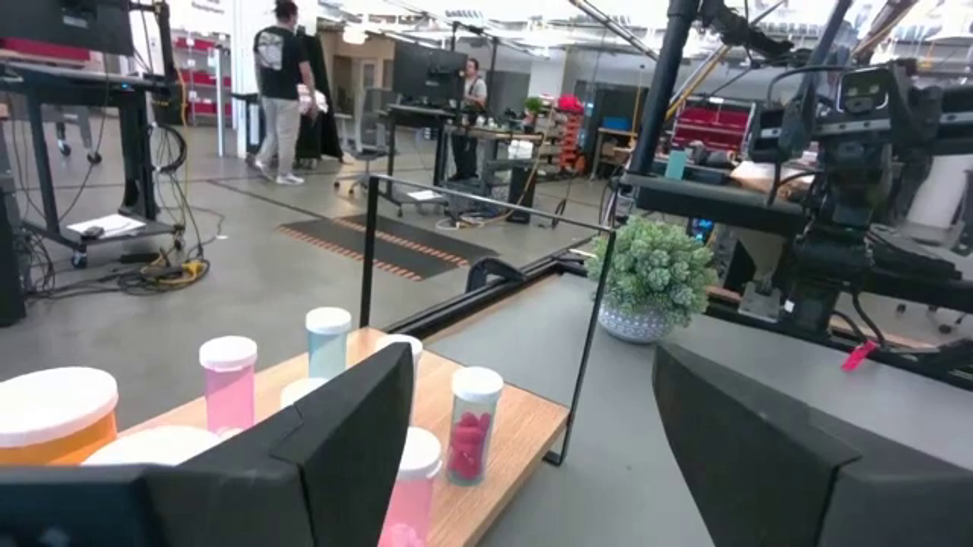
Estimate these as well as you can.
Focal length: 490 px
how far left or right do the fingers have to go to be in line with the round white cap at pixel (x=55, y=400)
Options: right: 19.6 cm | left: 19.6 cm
left: 19.6 cm
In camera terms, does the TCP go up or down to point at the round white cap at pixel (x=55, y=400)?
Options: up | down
down
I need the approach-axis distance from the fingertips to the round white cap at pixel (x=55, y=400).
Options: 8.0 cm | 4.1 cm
8.0 cm
